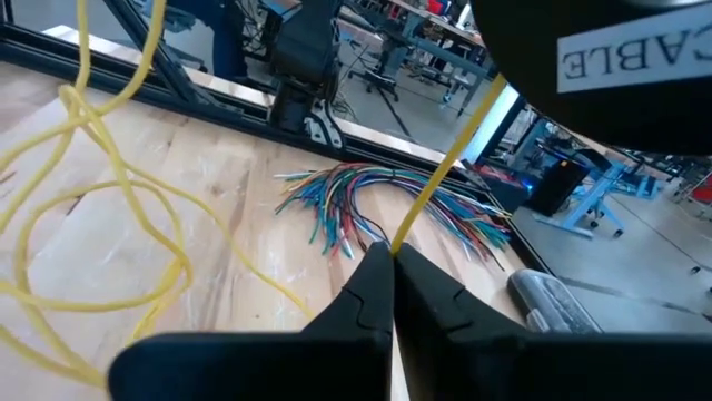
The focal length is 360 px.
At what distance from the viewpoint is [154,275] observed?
0.272m

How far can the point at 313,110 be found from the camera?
1.739 feet

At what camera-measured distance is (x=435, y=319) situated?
0.205ft

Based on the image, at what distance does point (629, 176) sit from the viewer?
292.7cm

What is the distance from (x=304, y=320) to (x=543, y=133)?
378.0 centimetres

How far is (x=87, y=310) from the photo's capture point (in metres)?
0.226

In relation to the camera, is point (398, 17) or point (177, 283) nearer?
point (177, 283)

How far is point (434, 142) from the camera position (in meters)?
3.385

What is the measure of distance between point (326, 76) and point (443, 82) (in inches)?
197.31

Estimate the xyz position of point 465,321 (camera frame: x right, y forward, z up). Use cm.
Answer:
(1.9, 6.1, -2.1)

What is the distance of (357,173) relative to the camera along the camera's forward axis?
0.511m

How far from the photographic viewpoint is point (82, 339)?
217 mm

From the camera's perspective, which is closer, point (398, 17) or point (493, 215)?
point (493, 215)

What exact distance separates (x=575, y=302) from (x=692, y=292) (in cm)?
372.6

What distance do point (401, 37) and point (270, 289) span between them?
438.4cm

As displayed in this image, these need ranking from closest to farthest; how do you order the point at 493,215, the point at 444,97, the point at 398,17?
the point at 493,215, the point at 398,17, the point at 444,97

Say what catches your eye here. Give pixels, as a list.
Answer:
- cord [394,236]

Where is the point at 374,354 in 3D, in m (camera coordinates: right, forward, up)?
(0.002, 0.034, -0.015)
